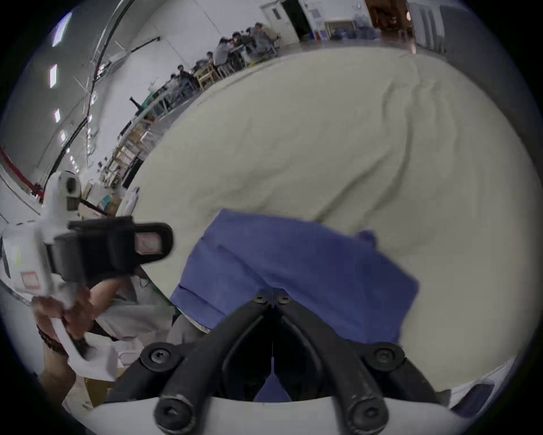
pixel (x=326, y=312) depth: 0.16 m
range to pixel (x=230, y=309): 0.20 m
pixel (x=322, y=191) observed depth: 0.23 m
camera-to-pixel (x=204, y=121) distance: 0.58 m
